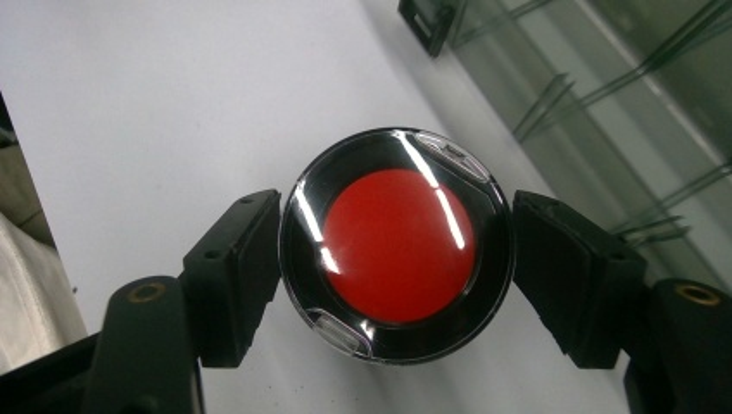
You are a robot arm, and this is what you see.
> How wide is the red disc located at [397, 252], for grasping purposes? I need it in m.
0.034m, roughly.
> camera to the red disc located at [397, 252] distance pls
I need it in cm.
8.4cm or so.
